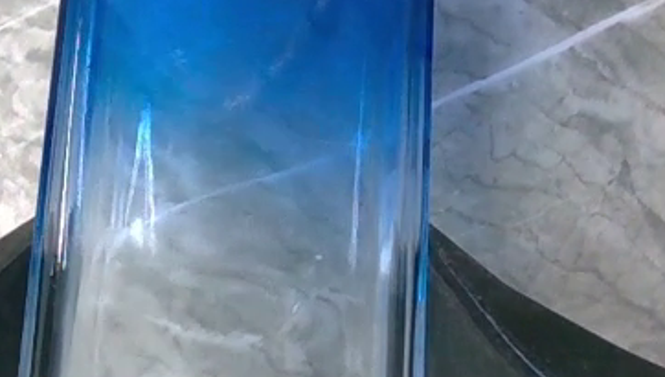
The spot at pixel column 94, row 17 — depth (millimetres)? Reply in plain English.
117 millimetres from the camera.
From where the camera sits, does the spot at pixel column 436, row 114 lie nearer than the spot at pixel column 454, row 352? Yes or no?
no
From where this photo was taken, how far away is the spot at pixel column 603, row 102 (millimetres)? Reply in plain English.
I'd say 213 millimetres.
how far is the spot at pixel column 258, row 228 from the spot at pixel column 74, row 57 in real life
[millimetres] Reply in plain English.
About 38 millimetres, straight-line.
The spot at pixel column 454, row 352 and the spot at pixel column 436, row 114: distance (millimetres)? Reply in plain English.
Around 120 millimetres.
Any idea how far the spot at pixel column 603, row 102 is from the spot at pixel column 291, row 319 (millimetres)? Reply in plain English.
That's roughly 130 millimetres.
